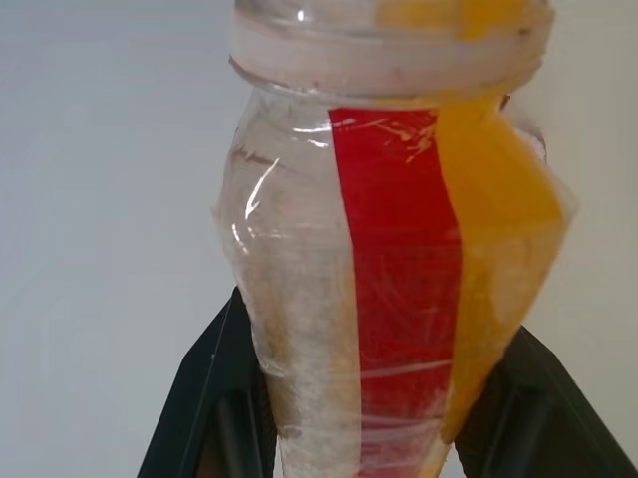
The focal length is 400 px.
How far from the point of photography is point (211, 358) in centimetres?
6.5

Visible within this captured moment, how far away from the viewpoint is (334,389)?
6.2cm

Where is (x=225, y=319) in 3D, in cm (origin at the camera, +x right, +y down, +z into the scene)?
(-1.7, 1.4, 7.1)

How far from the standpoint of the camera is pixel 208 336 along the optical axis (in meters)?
0.07

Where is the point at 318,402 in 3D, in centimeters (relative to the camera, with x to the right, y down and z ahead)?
(0.0, 2.6, 6.4)

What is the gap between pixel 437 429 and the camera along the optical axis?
6.8 cm

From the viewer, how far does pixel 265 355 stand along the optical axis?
2.48 inches

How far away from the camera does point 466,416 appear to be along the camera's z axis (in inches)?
2.71

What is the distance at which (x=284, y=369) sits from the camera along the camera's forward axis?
6.2 centimetres

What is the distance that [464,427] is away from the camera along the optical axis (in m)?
0.07

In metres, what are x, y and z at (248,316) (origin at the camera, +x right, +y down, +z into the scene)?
(-0.012, 0.013, 0.068)

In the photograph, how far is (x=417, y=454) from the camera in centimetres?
7.1
